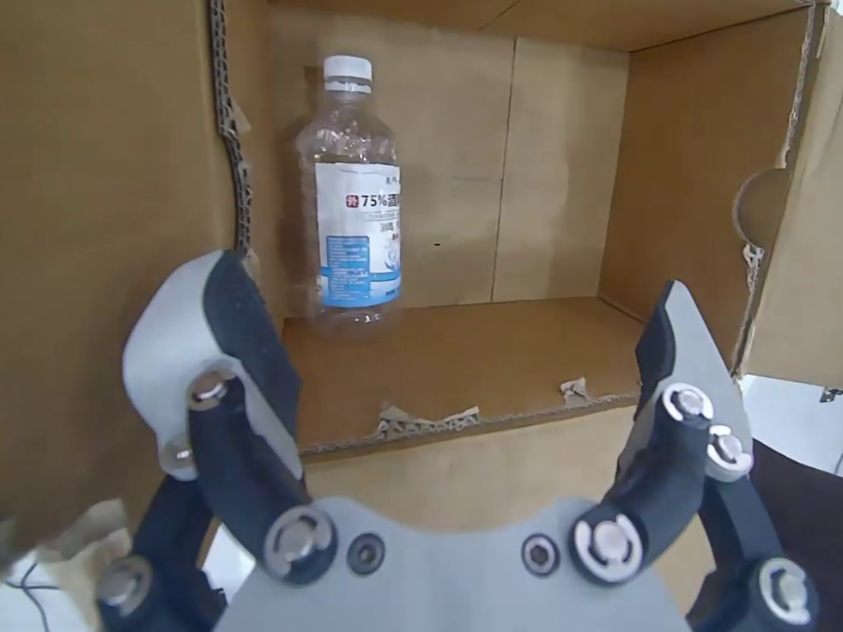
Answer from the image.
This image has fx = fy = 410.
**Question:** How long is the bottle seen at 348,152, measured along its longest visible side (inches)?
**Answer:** 7.1

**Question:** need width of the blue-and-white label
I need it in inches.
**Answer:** 2.0

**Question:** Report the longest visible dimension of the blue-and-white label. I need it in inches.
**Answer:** 3.5

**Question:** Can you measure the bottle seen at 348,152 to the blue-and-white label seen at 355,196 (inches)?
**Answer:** 1.0

